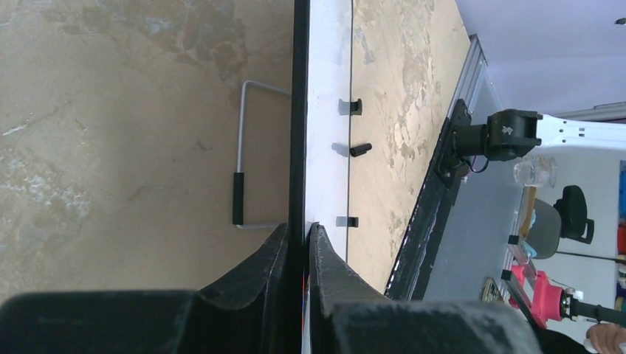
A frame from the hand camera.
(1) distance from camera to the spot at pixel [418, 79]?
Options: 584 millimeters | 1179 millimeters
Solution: 584 millimeters
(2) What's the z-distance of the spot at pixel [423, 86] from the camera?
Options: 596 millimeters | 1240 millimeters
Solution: 596 millimeters
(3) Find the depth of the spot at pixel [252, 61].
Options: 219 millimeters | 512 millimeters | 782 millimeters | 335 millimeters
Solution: 335 millimeters
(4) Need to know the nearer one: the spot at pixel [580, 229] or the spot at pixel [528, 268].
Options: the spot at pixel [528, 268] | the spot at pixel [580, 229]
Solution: the spot at pixel [528, 268]
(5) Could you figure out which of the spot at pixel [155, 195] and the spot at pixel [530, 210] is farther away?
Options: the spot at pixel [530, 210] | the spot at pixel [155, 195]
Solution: the spot at pixel [530, 210]
